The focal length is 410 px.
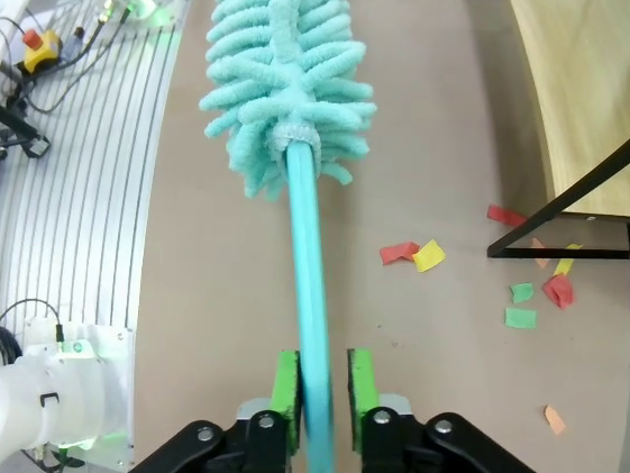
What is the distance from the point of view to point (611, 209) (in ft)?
0.796

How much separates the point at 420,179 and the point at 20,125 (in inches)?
27.54

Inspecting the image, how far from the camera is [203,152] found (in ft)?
1.658

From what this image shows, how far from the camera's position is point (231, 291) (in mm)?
466

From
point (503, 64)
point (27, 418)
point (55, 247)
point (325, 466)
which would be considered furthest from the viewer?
point (55, 247)

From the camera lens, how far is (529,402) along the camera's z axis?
1.214ft

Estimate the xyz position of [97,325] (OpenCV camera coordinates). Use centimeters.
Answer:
(-35.0, 14.1, 58.6)

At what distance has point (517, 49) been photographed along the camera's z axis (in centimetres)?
44.1

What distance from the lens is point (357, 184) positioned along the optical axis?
45.4 centimetres

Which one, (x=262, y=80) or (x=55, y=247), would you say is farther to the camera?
(x=55, y=247)

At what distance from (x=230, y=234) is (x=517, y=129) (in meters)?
0.359

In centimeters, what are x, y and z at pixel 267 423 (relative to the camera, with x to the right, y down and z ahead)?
(-1.3, 5.1, 10.5)

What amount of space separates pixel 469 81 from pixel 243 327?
0.395 metres

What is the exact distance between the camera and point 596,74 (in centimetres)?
26.0

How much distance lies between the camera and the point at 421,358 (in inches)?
15.95

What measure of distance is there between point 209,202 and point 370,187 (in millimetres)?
195

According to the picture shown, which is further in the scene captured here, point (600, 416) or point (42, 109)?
point (42, 109)

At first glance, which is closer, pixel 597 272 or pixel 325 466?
pixel 325 466

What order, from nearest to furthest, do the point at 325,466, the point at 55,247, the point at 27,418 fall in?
the point at 325,466 → the point at 27,418 → the point at 55,247

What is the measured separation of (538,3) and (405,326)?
0.342 m

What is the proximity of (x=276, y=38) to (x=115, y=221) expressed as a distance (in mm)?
543

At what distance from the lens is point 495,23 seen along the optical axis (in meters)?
0.452

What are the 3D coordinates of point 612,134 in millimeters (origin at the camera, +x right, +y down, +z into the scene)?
(230, -81, 250)
